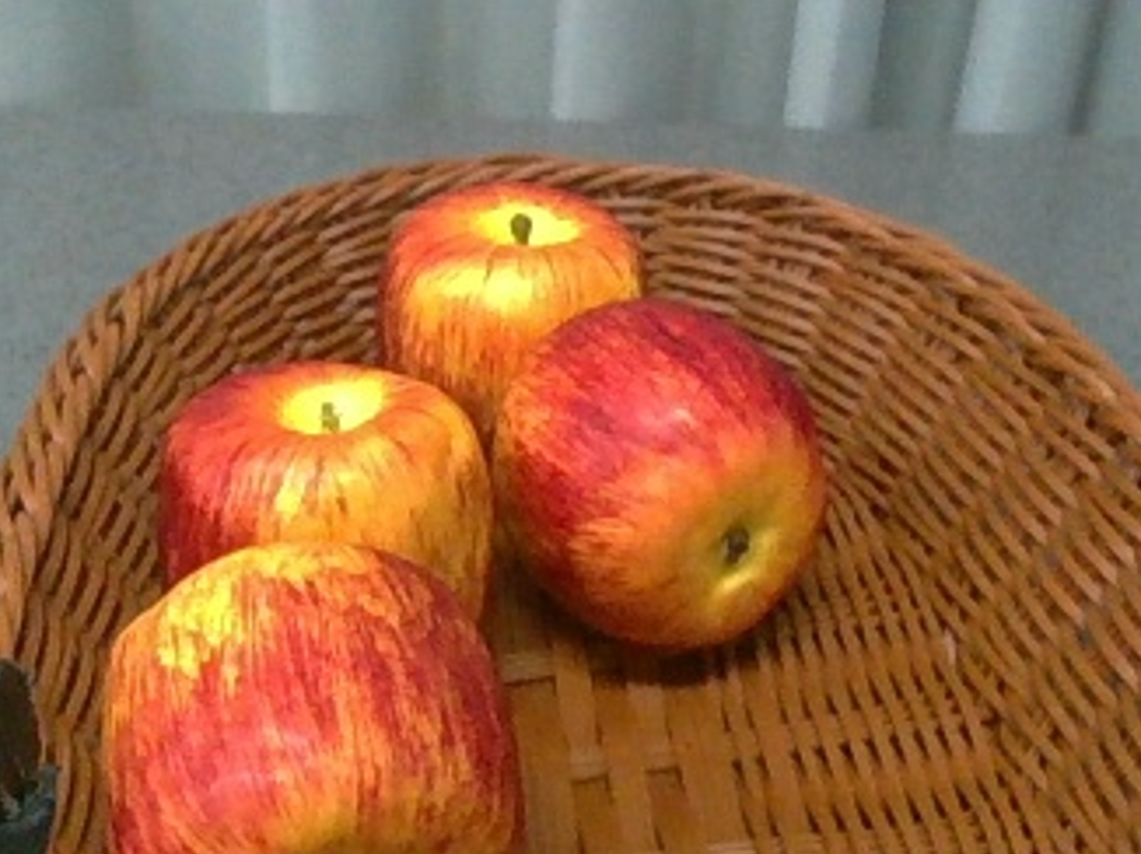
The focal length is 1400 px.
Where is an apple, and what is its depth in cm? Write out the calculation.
Position in the image: (306, 768)
Edges: (107, 810), (514, 736)
Size in the image = sqrt((514 - 107)^2 + (810 - 736)^2) = 414 px
True size: about 6.3 cm
Distance from the camera = focal length * true size / size in the image = 1400 * 6.3 / 414 = 21.3 cm
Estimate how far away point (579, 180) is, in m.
0.41
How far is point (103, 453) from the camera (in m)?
0.30
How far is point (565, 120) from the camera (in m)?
0.67
